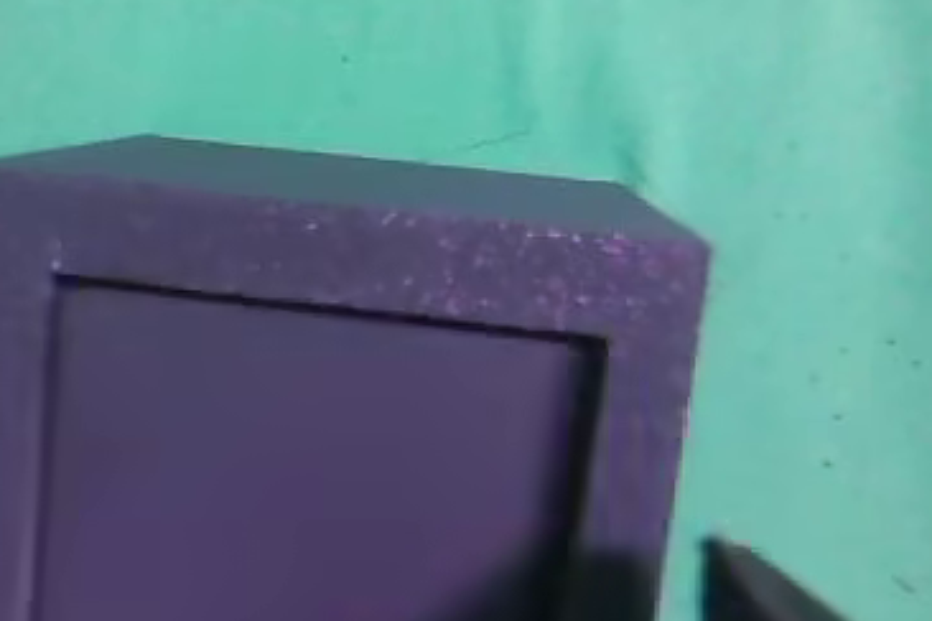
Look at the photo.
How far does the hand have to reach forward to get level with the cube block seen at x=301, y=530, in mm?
Around 20 mm.
